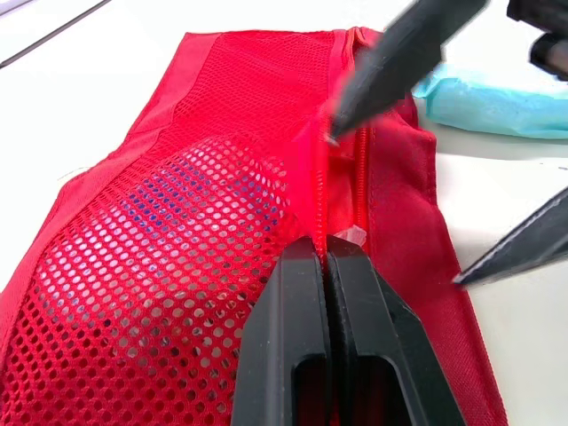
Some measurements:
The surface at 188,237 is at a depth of 0.117 m.
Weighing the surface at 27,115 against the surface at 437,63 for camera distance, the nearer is the surface at 437,63.
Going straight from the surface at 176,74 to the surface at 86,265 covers 0.181 m.
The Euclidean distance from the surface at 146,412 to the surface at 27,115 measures 0.253 m.
